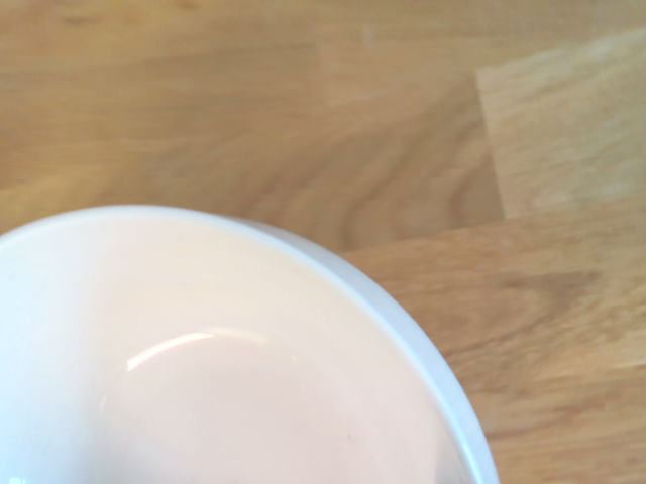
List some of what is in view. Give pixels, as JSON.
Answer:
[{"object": "bowl", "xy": [201, 373]}]

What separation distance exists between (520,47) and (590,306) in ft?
0.276

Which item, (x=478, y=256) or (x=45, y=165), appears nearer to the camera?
(x=478, y=256)

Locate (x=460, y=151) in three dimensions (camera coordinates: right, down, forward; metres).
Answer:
(0.044, -0.027, 0.197)

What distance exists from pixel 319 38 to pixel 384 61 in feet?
0.081

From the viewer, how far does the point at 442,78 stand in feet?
0.662

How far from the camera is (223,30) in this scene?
0.730ft

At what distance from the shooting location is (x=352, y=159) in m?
0.205

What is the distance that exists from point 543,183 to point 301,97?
0.279ft

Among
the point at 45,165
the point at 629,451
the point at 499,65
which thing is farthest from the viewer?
the point at 45,165

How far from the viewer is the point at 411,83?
0.204 m

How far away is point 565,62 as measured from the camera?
7.63 inches

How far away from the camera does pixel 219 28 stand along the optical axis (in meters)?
0.223

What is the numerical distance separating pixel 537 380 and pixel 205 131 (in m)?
0.137

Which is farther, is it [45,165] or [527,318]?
[45,165]

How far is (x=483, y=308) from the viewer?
18.9 centimetres

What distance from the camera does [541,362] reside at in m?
0.183

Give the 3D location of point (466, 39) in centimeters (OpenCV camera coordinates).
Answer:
(4.6, -6.5, 20.2)
